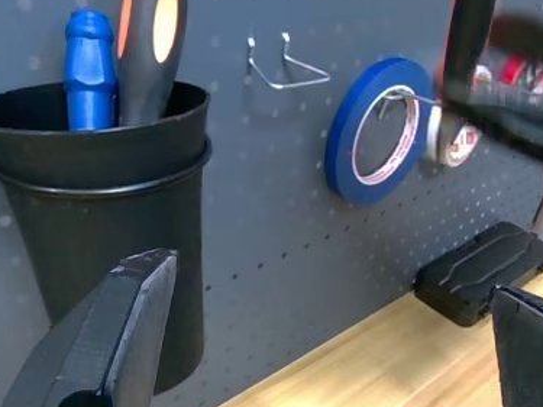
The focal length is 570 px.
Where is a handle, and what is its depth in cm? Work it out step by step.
Location: (154, 9)
Endpoints: (119, 32), (183, 39)
Size in pixels = sqrt((183 - 119)^2 + (39 - 32)^2) = 64 px
Actual size: about 2.6 cm
Depth = focal length * actual size / size in pixels = 570 * 2.6 / 64 = 23.2 cm
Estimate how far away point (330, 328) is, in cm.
53.7
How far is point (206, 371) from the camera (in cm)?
43.6
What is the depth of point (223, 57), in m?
0.323
